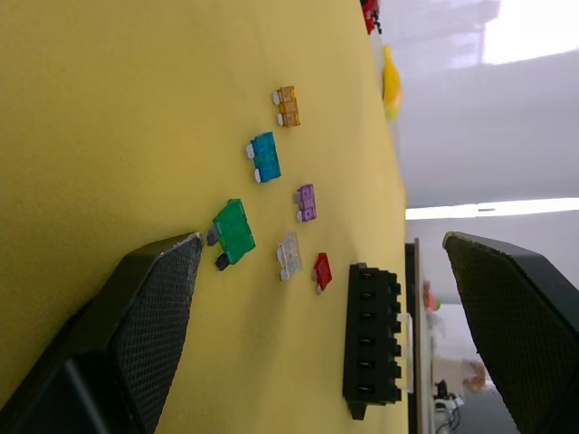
<question>is point (233, 329) closer than 5.3 centimeters to the camera</question>
<answer>No.</answer>
<question>How far would I have to move to get from point (82, 69) to point (111, 276) in a straight line?</question>
<answer>Somewhere around 4.5 centimeters.</answer>
<question>For point (111, 276) and point (345, 220), which is farther from the camera?</question>
<answer>Point (345, 220) lies farther out.</answer>
<question>Depth of point (82, 69) from the viewer?</question>
<answer>I'd estimate 7.5 centimeters.</answer>
